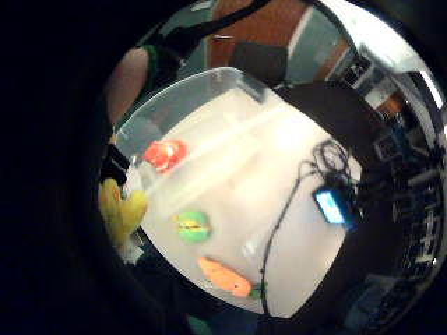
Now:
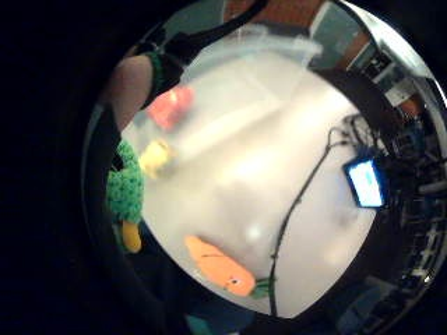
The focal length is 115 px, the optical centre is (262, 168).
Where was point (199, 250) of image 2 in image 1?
[208, 267]
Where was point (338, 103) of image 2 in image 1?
[308, 133]
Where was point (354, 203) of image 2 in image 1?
[324, 220]
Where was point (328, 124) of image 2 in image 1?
[299, 157]
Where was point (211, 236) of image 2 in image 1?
[214, 256]
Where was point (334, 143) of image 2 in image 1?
[303, 174]
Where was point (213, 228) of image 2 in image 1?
[214, 250]
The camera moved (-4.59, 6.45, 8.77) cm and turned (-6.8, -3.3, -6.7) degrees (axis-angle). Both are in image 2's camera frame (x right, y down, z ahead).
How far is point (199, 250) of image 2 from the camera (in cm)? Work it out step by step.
Same point in image 1: (208, 267)
Lens distortion: too large to triangulate
Depth by eye ≈ 14.9 cm
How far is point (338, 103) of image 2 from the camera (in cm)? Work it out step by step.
Same point in image 1: (308, 133)
Lens distortion: too large to triangulate
Depth by eye ≈ 30.4 cm
